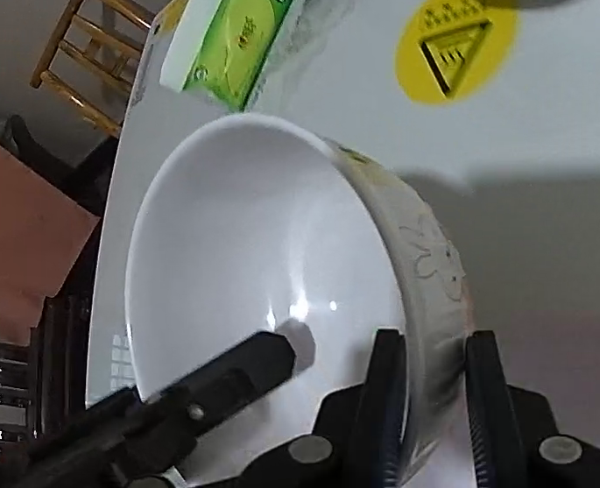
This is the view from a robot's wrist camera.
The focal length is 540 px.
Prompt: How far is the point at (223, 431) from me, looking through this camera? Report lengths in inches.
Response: 7.1 inches.

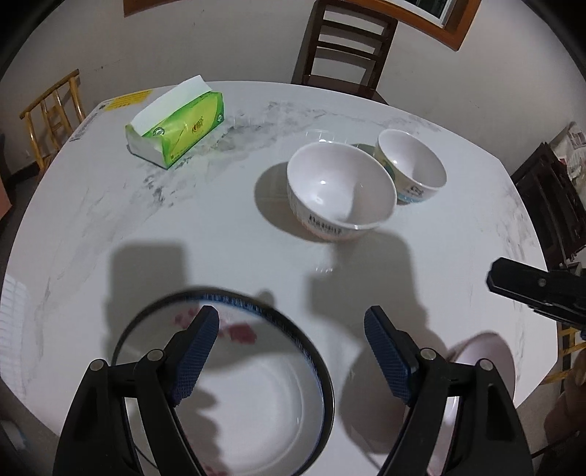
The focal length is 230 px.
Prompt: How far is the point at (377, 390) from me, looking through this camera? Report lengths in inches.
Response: 7.3 inches.

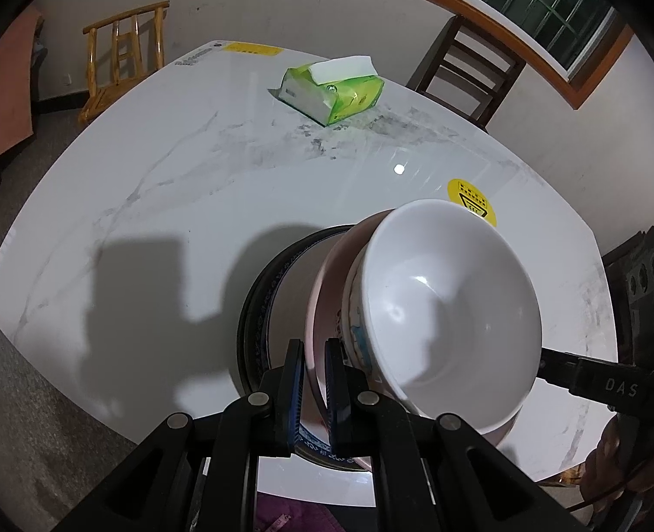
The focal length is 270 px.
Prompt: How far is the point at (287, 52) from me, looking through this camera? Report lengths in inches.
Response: 17.6 inches.

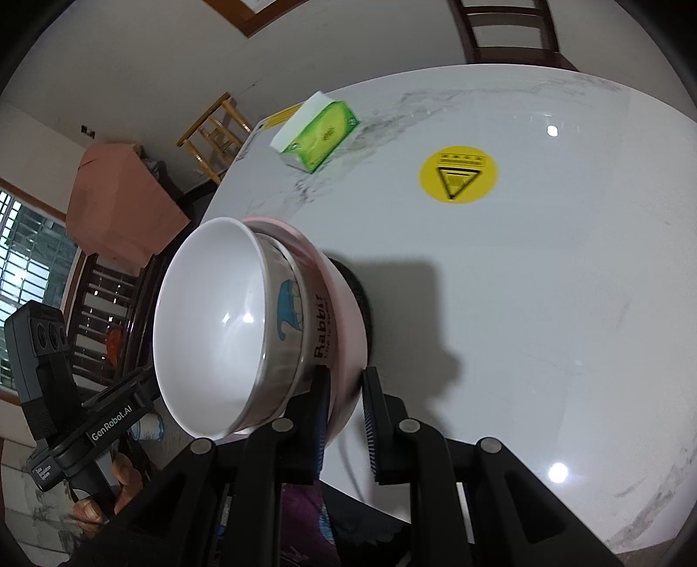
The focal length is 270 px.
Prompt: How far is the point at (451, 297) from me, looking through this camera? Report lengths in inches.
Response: 9.5 inches.

